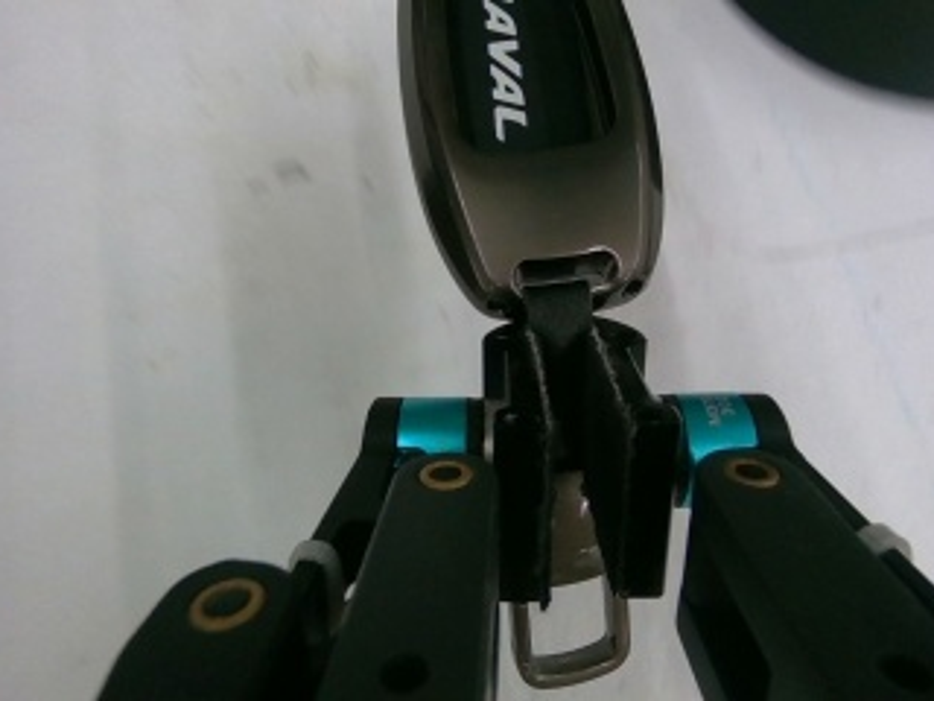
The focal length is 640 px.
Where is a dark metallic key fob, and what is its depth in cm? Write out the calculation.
Pixel: (526, 86)
Edge pixels: (413, 160), (655, 144)
Apparent span = √((655 - 413)² + (160 - 144)²) = 243 px
Actual span ≈ 3.5 cm
Distance from the camera = focal length × actual span / apparent span = 640 × 3.5 / 243 = 9.2 cm
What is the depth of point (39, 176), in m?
0.17
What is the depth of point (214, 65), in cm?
17.8
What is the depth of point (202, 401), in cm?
15.3
